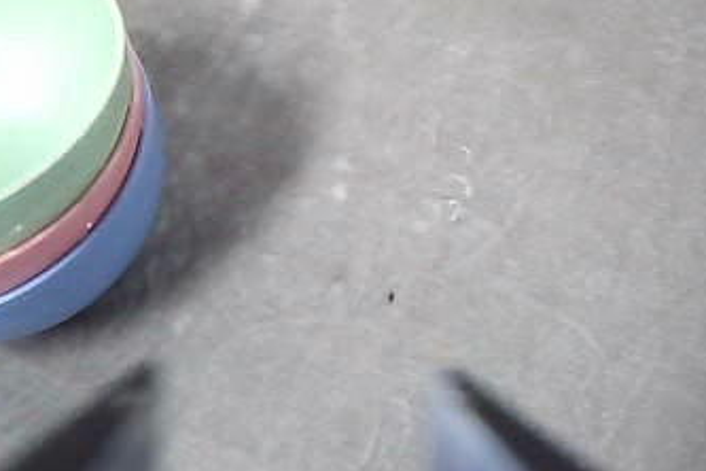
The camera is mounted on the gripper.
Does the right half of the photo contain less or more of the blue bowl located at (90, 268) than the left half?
less

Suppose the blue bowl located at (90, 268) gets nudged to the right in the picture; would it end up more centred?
yes

